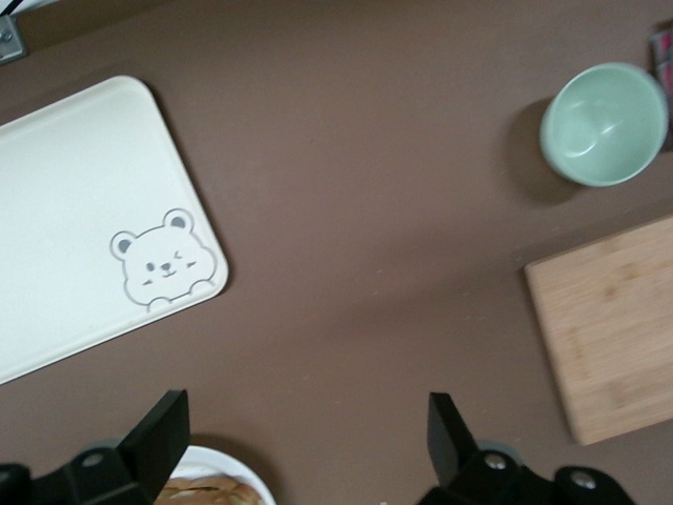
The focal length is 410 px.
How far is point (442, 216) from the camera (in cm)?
47.8
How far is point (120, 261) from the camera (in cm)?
47.9
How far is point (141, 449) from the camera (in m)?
0.12
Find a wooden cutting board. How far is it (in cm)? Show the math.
Pixel: (602, 294)
Opposite edges: (597, 241), (651, 423)
Size in the image = √((651 - 597)² + (423 - 241)²) = 190 px
Physical size ≈ 23.7 cm
Depth = focal length × physical size / size in the image = 410 × 23.7 / 190 = 51.1 cm
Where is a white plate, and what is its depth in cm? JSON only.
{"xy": [202, 462], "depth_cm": 48.4}
